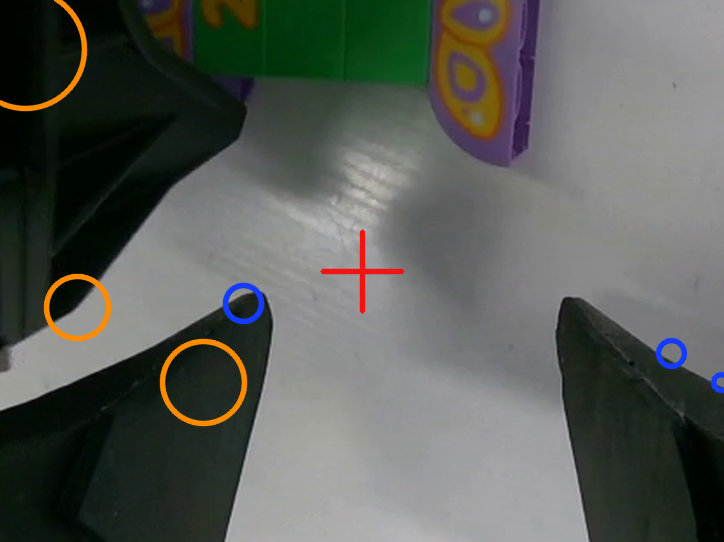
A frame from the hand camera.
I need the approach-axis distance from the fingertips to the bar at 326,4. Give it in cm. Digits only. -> 5.2
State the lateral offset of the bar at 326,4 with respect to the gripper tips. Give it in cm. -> left by 1.9
